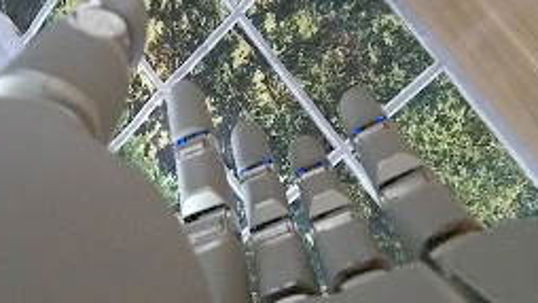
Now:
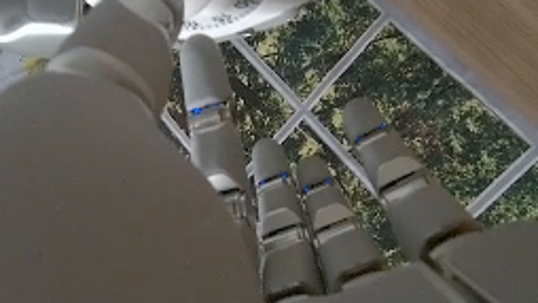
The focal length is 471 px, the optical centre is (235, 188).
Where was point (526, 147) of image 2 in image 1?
[431, 61]
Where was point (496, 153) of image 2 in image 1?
[406, 66]
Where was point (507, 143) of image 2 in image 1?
[416, 56]
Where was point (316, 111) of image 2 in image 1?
[250, 14]
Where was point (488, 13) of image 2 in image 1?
out of view
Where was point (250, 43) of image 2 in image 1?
out of view
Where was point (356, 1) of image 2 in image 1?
out of view
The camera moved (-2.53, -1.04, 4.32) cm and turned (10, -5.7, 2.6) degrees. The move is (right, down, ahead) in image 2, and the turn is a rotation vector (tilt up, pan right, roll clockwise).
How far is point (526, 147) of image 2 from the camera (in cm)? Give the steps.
Same point in image 1: (431, 61)
Lens distortion: small, but non-square pixels can throw off triangulation
Estimated depth ≈ 46.4 cm
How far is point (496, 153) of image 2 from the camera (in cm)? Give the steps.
Same point in image 1: (406, 66)
Lens distortion: small, but non-square pixels can throw off triangulation
Estimated depth ≈ 47.4 cm
